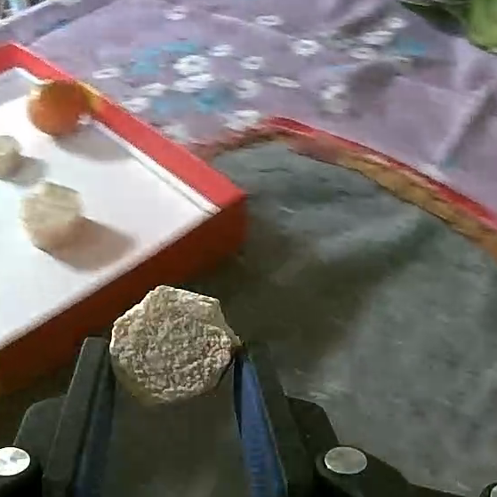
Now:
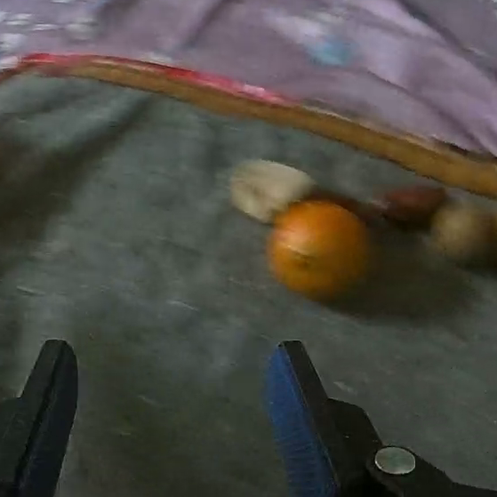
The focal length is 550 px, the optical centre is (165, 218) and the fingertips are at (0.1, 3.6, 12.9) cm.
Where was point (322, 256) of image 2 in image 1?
out of view
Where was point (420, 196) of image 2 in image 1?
out of view
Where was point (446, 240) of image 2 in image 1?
out of view
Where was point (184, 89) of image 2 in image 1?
[466, 222]
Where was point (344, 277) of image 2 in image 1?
out of view
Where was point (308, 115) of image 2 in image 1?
out of view
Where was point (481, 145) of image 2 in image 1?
out of view
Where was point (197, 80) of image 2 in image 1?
[478, 214]
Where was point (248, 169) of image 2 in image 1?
out of view
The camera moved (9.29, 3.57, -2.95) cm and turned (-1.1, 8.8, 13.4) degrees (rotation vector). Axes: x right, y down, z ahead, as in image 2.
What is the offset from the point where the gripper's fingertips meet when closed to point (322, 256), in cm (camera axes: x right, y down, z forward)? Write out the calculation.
Same point in image 1: out of view, so can't triangulate
Estimated depth ≈ 17.7 cm
Right of the camera ≈ 5.2 cm
Down from the camera ≈ 1.3 cm
Offset = (right, down, depth) − fingertips = (5.2, 1.3, 17.7) − (0.1, 3.6, 12.9) = (5.1, -2.3, 4.8) cm
If I closed now, would that point be between the fingertips? no
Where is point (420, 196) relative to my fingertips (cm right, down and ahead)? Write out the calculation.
Same point in image 1: out of view, so can't triangulate
Estimated depth ≈ 20.1 cm
Right of the camera ≈ 10.1 cm
Down from the camera ≈ -0.9 cm
Offset = (right, down, depth) − fingertips = (10.1, -0.9, 20.1) − (0.1, 3.6, 12.9) = (10.0, -4.5, 7.2) cm
If I closed now, would that point be between the fingertips? no
